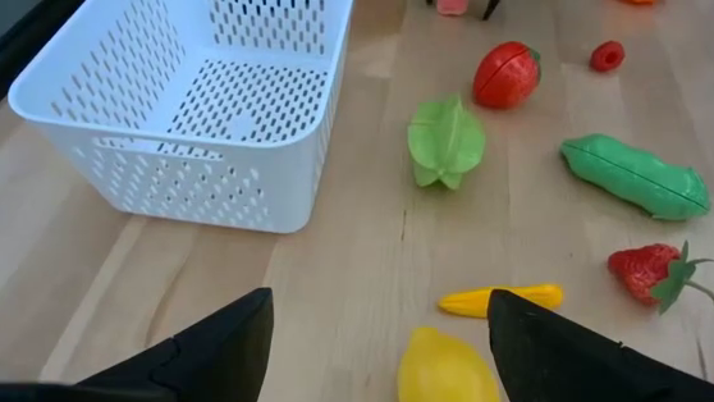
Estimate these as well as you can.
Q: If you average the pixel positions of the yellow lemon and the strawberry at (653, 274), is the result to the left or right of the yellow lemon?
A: right
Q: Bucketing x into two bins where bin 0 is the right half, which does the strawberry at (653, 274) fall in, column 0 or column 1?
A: column 0
